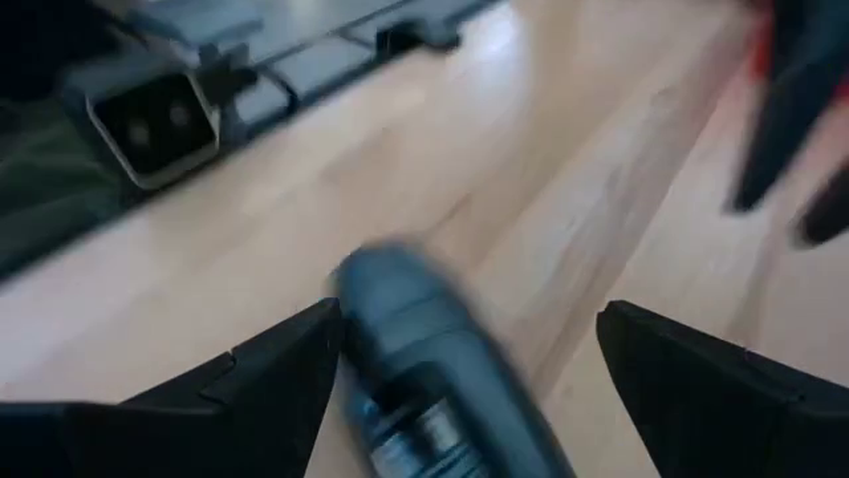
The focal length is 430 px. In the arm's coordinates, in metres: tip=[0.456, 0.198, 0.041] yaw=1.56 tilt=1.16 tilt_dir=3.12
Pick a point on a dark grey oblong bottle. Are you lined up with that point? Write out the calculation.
Dark grey oblong bottle: at (425, 379)
Going straight down, the gripper lands at: (468, 316)
Error right in the image: about -0.012 m
Error up in the image: about -0.018 m
Image right, in the arm's axes = (cos(yaw), sin(yaw)) = (cos(1.56), sin(1.56)) = (0.011, 1.000)
Image up, in the arm's axes = (-sin(yaw), cos(yaw)) = (-1.000, 0.011)
Move = error right * image right + error up * image up = -0.012 * (0.011, 1.000) + (-0.018) * (-1.000, 0.011) = (0.018, -0.012) m
New position = tip + move = (0.456, 0.198) + (0.018, -0.012) = (0.474, 0.186) m
Distance to move = sqrt(0.018^2 + (-0.012)^2) = 0.022 m
Lined up (within 0.02 m)? 0.022 >= 0.02, so no
